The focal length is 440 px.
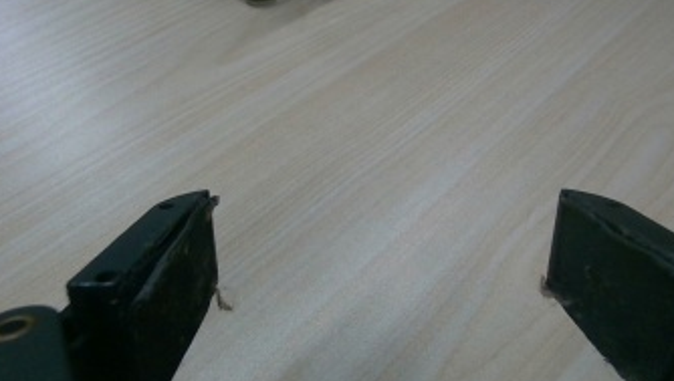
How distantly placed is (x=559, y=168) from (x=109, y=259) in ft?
0.537

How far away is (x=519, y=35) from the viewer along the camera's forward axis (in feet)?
0.754

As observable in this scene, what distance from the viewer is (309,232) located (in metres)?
0.161

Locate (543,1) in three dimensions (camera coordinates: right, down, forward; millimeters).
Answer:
(121, -111, 250)

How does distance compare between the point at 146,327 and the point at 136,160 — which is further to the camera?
the point at 136,160

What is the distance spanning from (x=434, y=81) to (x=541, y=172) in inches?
2.68

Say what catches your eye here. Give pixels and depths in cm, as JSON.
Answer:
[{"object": "pale wood-grain counter", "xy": [404, 99], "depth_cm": 20.3}]

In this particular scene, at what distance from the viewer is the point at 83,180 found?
181 mm

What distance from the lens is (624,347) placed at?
0.077 m

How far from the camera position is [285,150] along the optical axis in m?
0.186

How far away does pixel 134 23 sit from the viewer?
253mm

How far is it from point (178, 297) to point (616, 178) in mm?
167

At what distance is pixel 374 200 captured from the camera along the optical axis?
0.551ft

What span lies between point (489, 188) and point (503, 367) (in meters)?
0.068

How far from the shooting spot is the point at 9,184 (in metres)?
0.182

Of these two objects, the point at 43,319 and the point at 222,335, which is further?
the point at 222,335

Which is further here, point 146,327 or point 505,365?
point 505,365

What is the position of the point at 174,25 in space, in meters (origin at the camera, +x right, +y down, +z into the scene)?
(-0.092, -0.094, 0.249)
